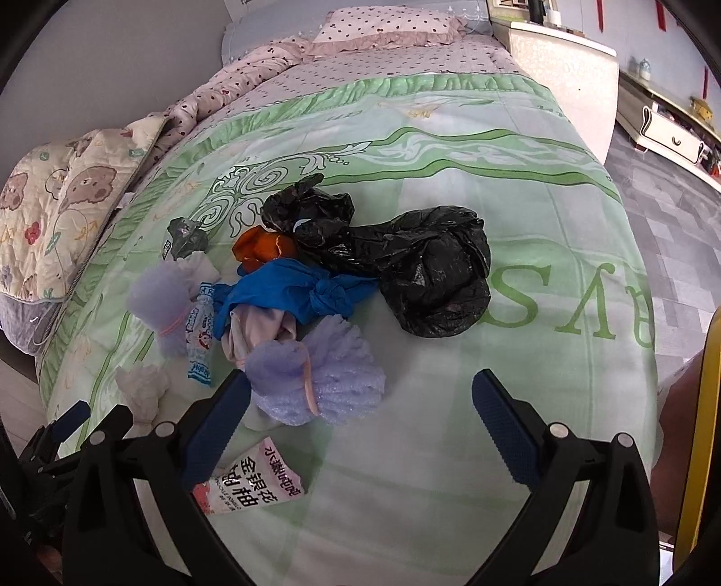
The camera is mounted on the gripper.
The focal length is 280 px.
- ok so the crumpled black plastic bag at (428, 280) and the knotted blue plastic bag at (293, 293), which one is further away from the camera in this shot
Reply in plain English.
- The knotted blue plastic bag is the more distant one.
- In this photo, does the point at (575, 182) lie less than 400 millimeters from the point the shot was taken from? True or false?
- True.
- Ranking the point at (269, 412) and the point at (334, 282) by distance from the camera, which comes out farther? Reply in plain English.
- The point at (334, 282) is further.
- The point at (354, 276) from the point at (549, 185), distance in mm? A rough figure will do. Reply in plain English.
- Approximately 197 millimeters.
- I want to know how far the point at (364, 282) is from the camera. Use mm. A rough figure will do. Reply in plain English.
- 186 millimeters from the camera.
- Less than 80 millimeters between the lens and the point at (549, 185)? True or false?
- False.
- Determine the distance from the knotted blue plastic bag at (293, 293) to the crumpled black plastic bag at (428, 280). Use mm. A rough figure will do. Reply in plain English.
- Looks like 80 millimeters.
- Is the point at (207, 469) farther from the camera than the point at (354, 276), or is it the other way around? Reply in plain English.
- The point at (354, 276) is the more distant one.
